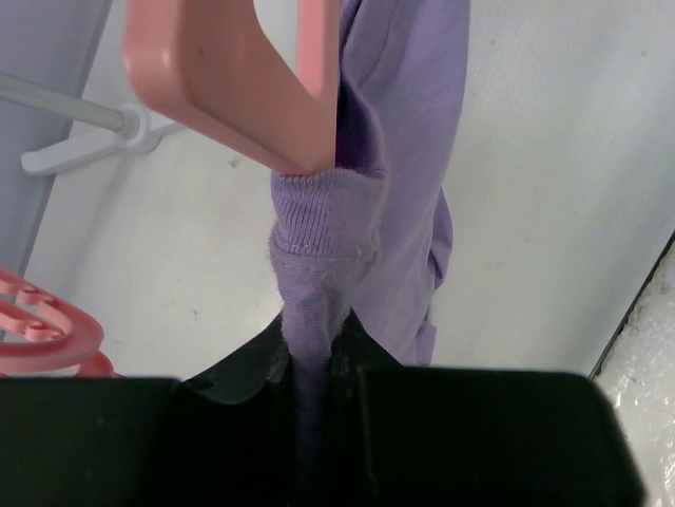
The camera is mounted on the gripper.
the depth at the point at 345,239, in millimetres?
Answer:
98mm
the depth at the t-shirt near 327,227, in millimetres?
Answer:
94mm
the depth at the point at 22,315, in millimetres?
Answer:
222mm
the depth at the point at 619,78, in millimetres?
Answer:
374mm
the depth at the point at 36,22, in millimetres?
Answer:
503mm
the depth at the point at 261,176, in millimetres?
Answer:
483mm
